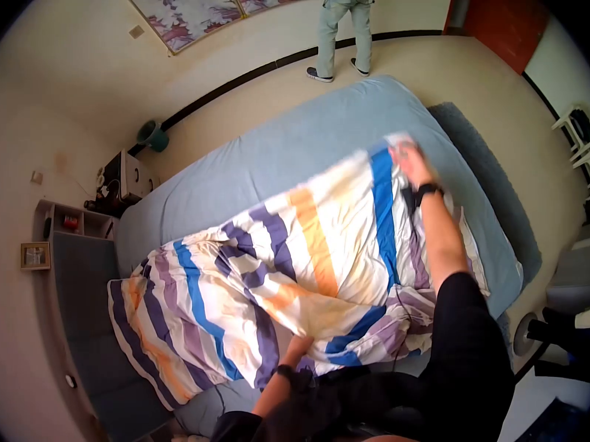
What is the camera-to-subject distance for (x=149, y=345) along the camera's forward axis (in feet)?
2.657

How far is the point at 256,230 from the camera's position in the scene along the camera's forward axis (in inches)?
35.77

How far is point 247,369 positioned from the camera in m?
0.675

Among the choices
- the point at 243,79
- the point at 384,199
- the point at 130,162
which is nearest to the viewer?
the point at 384,199

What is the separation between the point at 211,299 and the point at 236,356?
246mm

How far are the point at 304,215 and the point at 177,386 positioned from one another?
0.964m

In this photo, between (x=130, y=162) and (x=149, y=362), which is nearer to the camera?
(x=149, y=362)

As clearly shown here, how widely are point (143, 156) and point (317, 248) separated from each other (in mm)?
1762

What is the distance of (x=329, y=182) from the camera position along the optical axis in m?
0.717

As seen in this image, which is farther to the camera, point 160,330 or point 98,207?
point 98,207

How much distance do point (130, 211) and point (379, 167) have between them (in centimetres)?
136.8

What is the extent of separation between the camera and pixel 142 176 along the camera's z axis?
1.351 metres

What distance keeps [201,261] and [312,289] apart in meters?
0.487

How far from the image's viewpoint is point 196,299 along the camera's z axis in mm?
849

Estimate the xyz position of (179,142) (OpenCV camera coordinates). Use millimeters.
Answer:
(-1061, -750, 1823)

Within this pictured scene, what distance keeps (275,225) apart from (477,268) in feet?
2.964

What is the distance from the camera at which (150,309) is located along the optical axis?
85.7 centimetres

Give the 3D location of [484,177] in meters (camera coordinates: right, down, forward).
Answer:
(1.572, -0.393, 1.369)

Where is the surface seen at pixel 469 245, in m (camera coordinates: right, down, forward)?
(0.747, 0.090, 0.757)

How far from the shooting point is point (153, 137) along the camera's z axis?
1.534m

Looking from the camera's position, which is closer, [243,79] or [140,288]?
[140,288]

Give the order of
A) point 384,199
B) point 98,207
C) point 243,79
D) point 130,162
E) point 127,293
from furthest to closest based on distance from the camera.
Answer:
point 243,79 → point 130,162 → point 98,207 → point 127,293 → point 384,199

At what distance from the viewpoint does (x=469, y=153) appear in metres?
1.417
